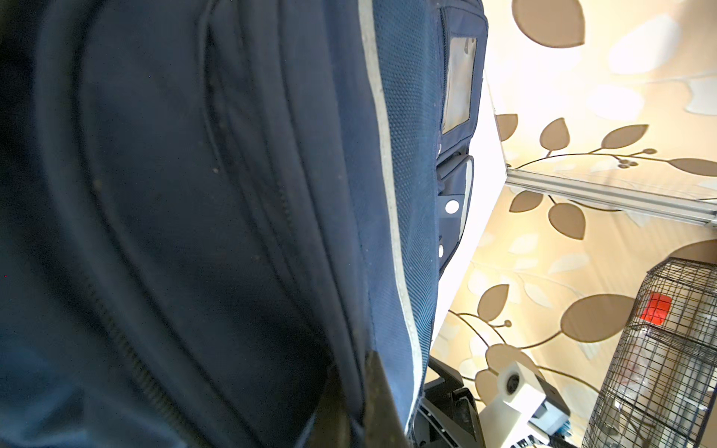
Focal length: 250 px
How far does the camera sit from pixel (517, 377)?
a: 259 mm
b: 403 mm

a

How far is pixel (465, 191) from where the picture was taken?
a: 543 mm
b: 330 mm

b

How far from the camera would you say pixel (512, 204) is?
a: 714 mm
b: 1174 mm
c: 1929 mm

a

